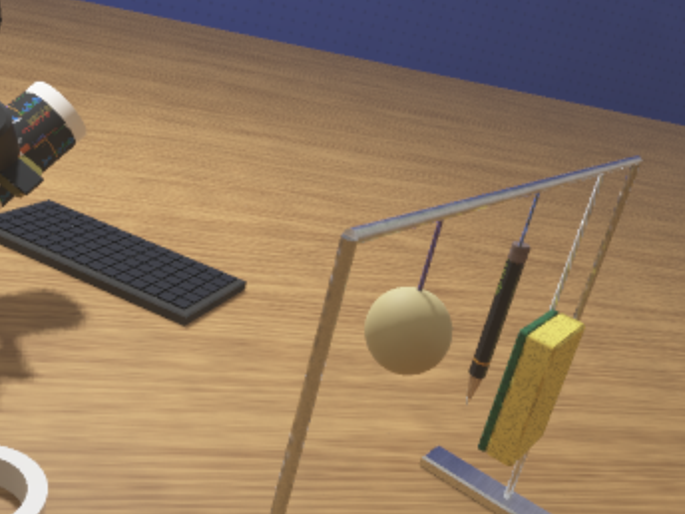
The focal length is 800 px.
how much further is the pencil at (496, 315) than the spot at (407, 333) from the cam
Measure in centimeters. Round it. Answer: 12
Quick one: the spot at (550, 220) or the sponge at (530, 385), which is farther out from the camera? Answer: spot at (550, 220)
In the actual world, the pencil at (496, 315) is how far from the spot at (315, 78) in centimeters? Round it. Answer: 206
When you look at this photo, can you tell me which of the two, the spot at (14, 395) or the spot at (293, 437), is positioned farther away from the camera that took it? Answer: spot at (14, 395)
How much distance separates the camera from the spot at (88, 279) in centimeters? Round it. Answer: 88
